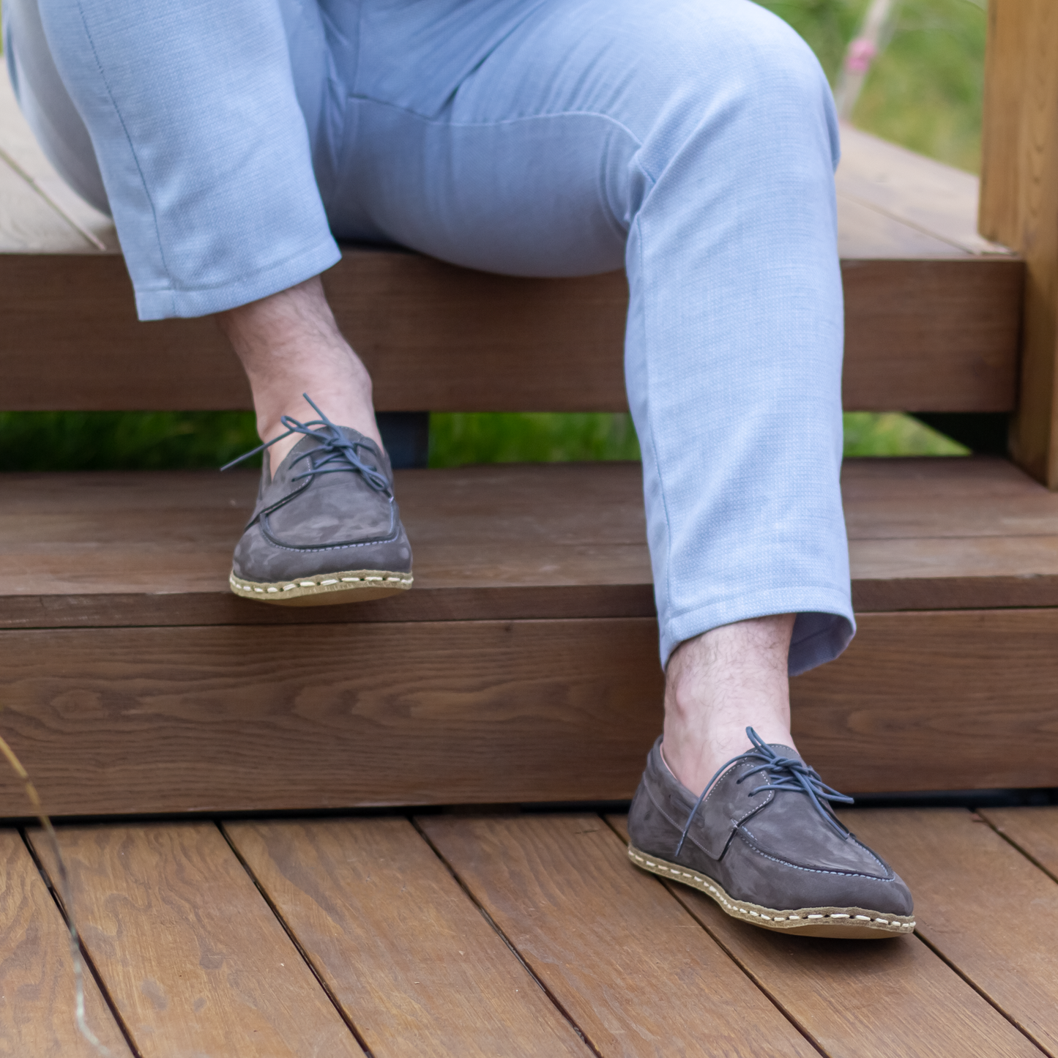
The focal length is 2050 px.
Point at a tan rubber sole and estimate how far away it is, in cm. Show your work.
Position in the image: (783, 919)
Endpoints: (629, 858), (910, 932)
Span in pixels = √((910 - 629)² + (932 - 858)²) = 291 px
True span ≈ 17.8 cm
Depth = focal length · true span / span in pixels = 2050 · 17.8 / 291 = 125.4 cm
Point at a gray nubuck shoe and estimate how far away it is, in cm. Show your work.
Position in the image: (766, 846)
Endpoints: (639, 787), (914, 925)
Span in pixels = √((914 - 639)² + (925 - 787)²) = 308 px
True span ≈ 19.0 cm
Depth = focal length · true span / span in pixels = 2050 · 19.0 / 308 = 126.5 cm
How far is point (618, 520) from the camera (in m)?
1.560
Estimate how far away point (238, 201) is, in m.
1.314
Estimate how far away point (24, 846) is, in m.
1.384
